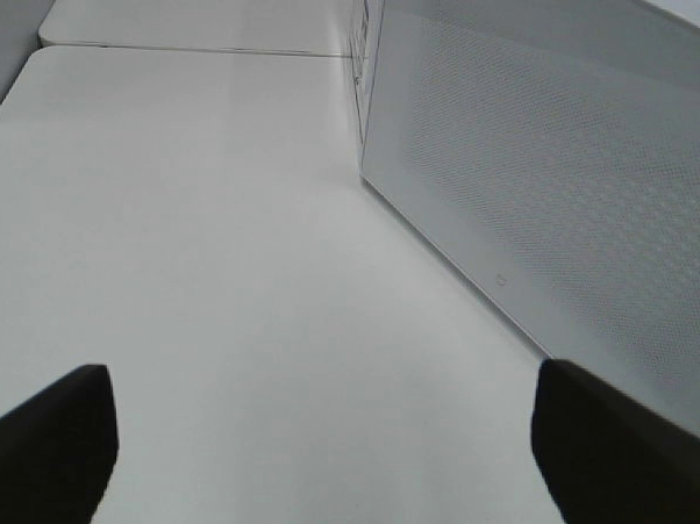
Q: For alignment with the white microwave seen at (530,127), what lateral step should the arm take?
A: right: 0.130 m
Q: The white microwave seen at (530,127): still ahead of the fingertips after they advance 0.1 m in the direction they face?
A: yes
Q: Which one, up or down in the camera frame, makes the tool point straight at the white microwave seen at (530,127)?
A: up
